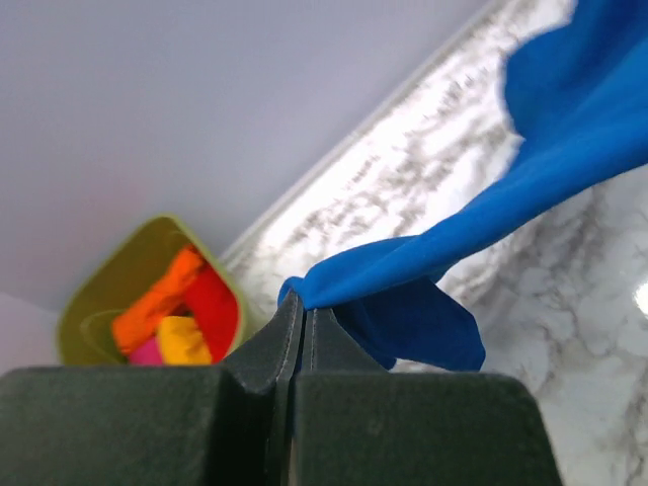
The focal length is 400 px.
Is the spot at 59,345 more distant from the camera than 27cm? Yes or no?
yes

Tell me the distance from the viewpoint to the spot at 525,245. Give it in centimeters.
~52.6cm

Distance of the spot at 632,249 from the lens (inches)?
~18.2in

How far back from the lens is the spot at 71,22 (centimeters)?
~51.6cm

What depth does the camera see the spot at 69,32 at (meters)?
~0.521m

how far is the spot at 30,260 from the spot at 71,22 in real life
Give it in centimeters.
~36.7cm

